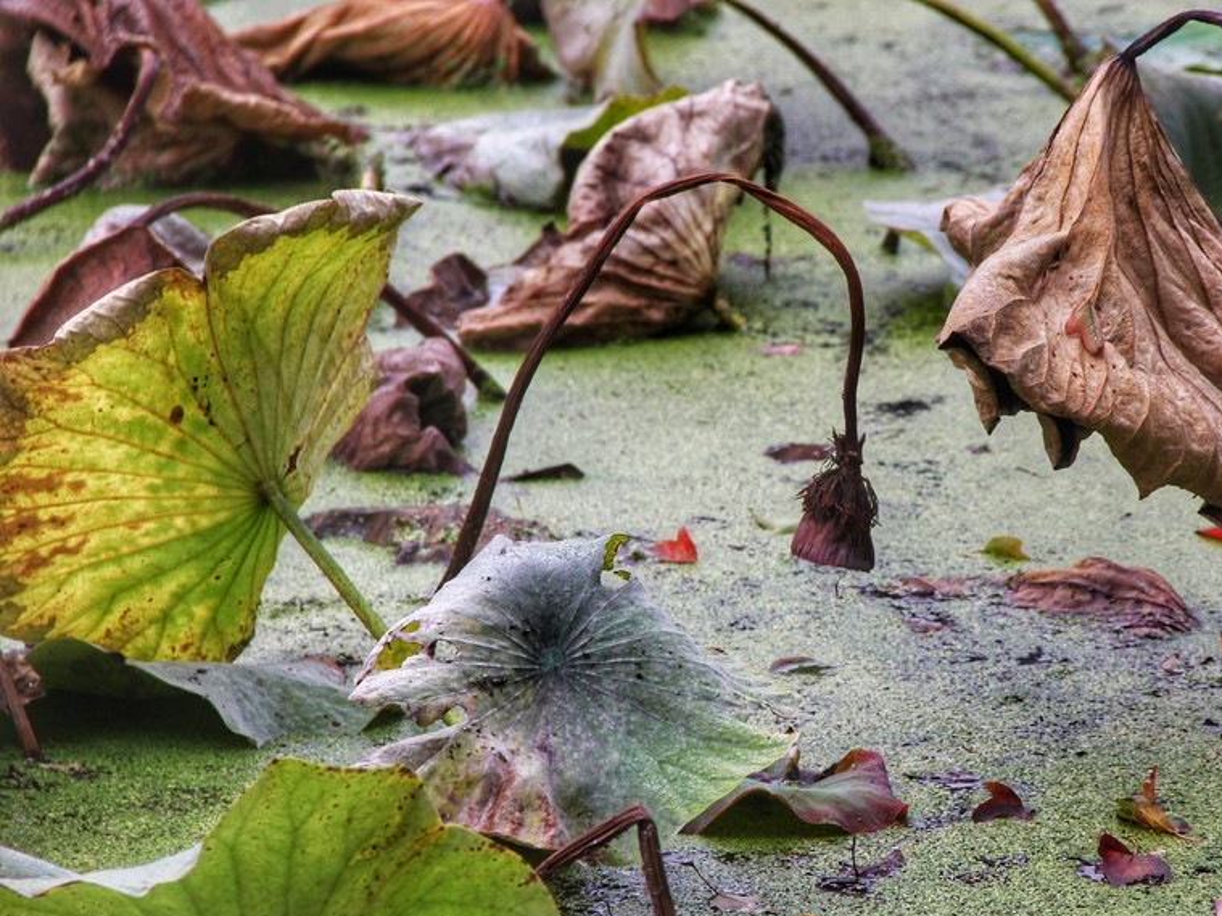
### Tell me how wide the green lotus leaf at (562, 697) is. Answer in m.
0.29m.

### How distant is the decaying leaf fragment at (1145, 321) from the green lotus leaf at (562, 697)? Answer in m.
0.52m.

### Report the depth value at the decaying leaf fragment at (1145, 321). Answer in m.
2.01m.

